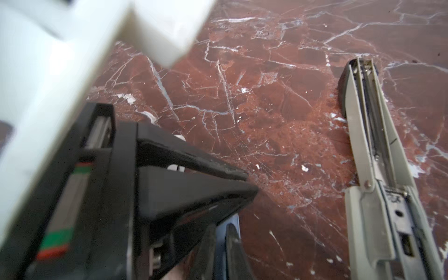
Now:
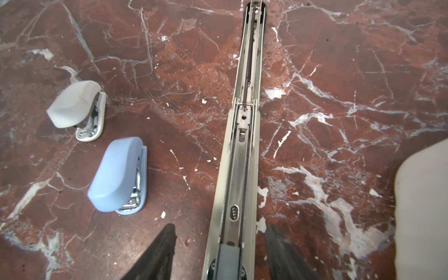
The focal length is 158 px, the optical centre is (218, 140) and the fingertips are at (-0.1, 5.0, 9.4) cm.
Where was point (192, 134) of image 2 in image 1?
[297, 213]
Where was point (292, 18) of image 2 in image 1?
[398, 76]
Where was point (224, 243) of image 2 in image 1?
out of view
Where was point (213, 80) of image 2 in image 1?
[312, 143]
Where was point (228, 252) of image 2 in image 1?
out of view
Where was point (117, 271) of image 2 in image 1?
out of view
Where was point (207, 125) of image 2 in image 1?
[316, 203]
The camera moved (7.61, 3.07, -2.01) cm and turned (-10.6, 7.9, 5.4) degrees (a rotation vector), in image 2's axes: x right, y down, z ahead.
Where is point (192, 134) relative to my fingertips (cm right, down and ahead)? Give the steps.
Match in image 1: (297, 213)
Lens distortion: small
Without the rotation = (297, 213) rotated by (10.6, -7.9, -5.4) degrees = (272, 171)
Disparity in x = 272 - 192 = 80 px
Pixels from centre = 272 - 218 = 54 px
Depth = (focal length * move right - pixels from centre * move ahead) / disparity = (158 * 7.61 - 54 * (-2.01)) / 80 = (1202.38 - (-108.54)) / 80 = 1310.92 / 80 = 16.4 cm
Right of the camera = (x - centre x) * depth / focal length = (192 - 218) * 16.4 / 158 = -2.7 cm
Down from the camera = (y - centre y) * depth / focal length = (134 - 140) * 16.4 / 158 = -0.6 cm
From the fingertips = (right, down, depth) - fingertips = (-2.7, -0.6, 16.4) - (-0.1, 5.0, 9.4) = (-2.6, -5.6, 7.0) cm
Between the fingers? no
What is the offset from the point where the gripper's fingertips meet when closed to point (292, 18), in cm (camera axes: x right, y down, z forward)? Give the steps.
Match in image 1: (398, 76)
Lens distortion: small
Without the rotation = (398, 76) rotated by (10.6, -7.9, -5.4) degrees = (361, 35)
Disparity in x = 361 - 292 = 69 px
Pixels from centre = 361 - 218 = 143 px
Depth = (focal length * move right - pixels from centre * move ahead) / disparity = (158 * 7.61 - 143 * (-2.01)) / 69 = (1202.38 - (-287.43)) / 69 = 1489.81 / 69 = 21.6 cm
Right of the camera ~ 10.2 cm
Down from the camera ~ -15.7 cm
From the fingertips = (right, down, depth) - fingertips = (10.2, -15.7, 21.6) - (-0.1, 5.0, 9.4) = (10.3, -20.7, 12.2) cm
Between the fingers? no
